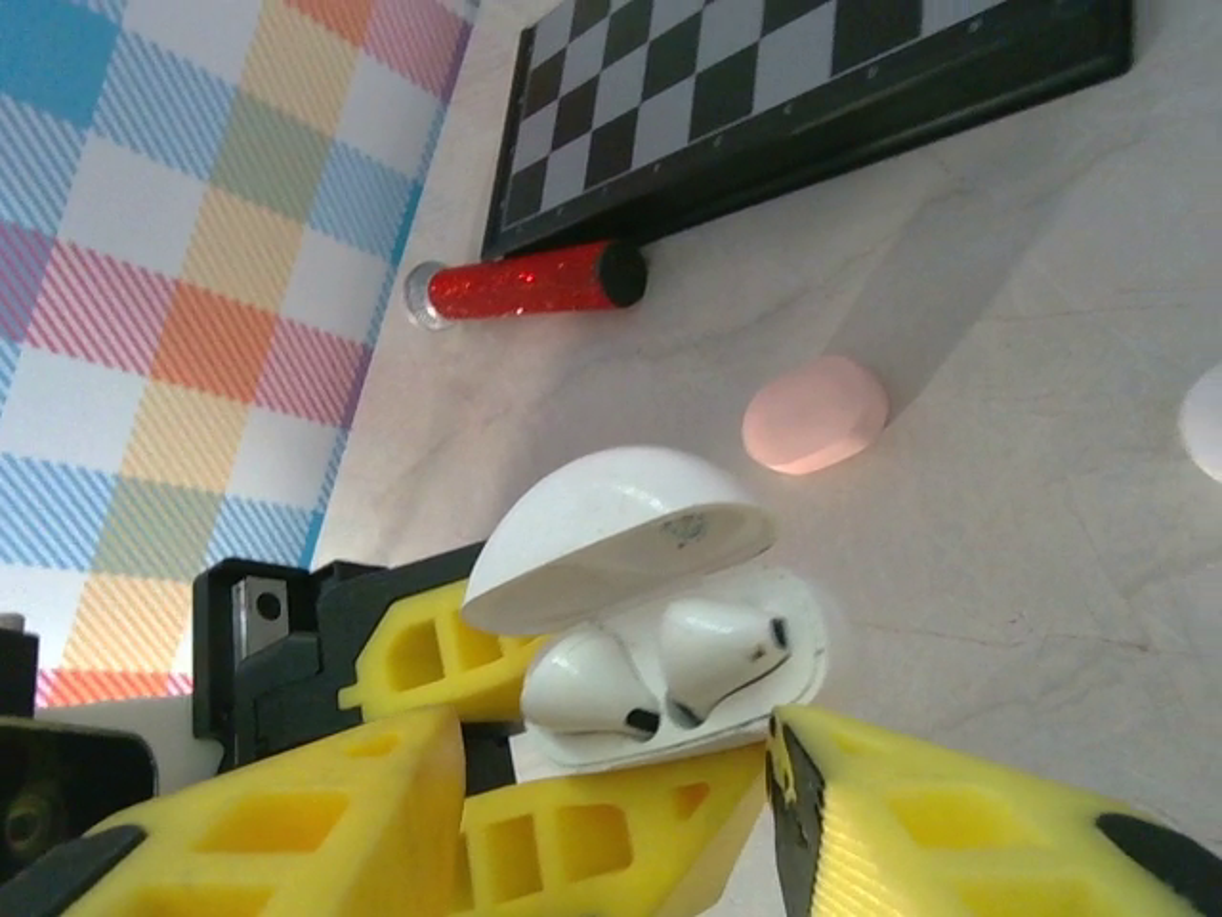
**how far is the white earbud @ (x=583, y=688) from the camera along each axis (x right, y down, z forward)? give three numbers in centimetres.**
[-0.3, 3.1, 10.1]

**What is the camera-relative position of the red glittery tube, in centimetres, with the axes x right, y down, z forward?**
[0.1, -10.2, 41.3]

